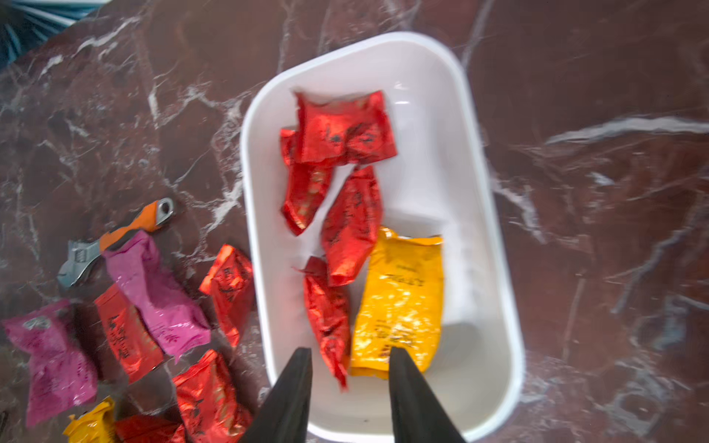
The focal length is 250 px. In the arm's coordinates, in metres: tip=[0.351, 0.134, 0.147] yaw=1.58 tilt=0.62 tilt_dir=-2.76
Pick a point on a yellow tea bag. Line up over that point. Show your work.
Yellow tea bag: pixel (402, 300)
Spot straight below the gripper: (382, 306)
Gap right in the picture ≈ 0.015 m
Gap up in the picture ≈ 0.005 m
Picture right, in the arm's axes = (cos(yaw), sin(yaw)) = (cos(1.58), sin(1.58)) = (-0.009, 1.000)
Picture up, in the arm's axes = (-sin(yaw), cos(yaw)) = (-1.000, -0.009)
Move = gap right * picture right + gap up * picture up = 0.015 * (-0.009, 1.000) + 0.005 * (-1.000, -0.009) = (-0.005, 0.015) m
Goal = tip + move = (0.351, 0.134) + (-0.005, 0.015) = (0.346, 0.149) m
Distance to move = sqrt((-0.005)^2 + 0.015^2) = 0.016 m
Lined up already (within 0.02 m)? 0.016 < 0.02, so yes
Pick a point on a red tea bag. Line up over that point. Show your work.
Red tea bag: pixel (326, 300)
Spot straight below the gripper: (382, 306)
Gap right in the picture ≈ -0.040 m
Gap up in the picture ≈ 0.004 m
Picture right, in the arm's axes = (cos(yaw), sin(yaw)) = (cos(1.58), sin(1.58)) = (-0.009, 1.000)
Picture up, in the arm's axes = (-sin(yaw), cos(yaw)) = (-1.000, -0.009)
Move = gap right * picture right + gap up * picture up = -0.040 * (-0.009, 1.000) + 0.004 * (-1.000, -0.009) = (-0.004, -0.040) m
Goal = tip + move = (0.351, 0.134) + (-0.004, -0.040) = (0.347, 0.094) m
Distance to move = sqrt((-0.004)^2 + (-0.040)^2) = 0.040 m
Lined up already (within 0.02 m)? 0.040 >= 0.02, so no
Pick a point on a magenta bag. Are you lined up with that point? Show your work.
Magenta bag: pixel (173, 317)
Spot straight below the gripper: (382, 306)
Gap right in the picture ≈ -0.205 m
Gap up in the picture ≈ -0.023 m
Picture right, in the arm's axes = (cos(yaw), sin(yaw)) = (cos(1.58), sin(1.58)) = (-0.009, 1.000)
Picture up, in the arm's axes = (-sin(yaw), cos(yaw)) = (-1.000, -0.009)
Move = gap right * picture right + gap up * picture up = -0.205 * (-0.009, 1.000) + (-0.023) * (-1.000, -0.009) = (0.025, -0.205) m
Goal = tip + move = (0.351, 0.134) + (0.025, -0.205) = (0.376, -0.071) m
Distance to move = sqrt(0.025^2 + (-0.205)^2) = 0.207 m
Lined up (within 0.02 m)? 0.207 >= 0.02, so no
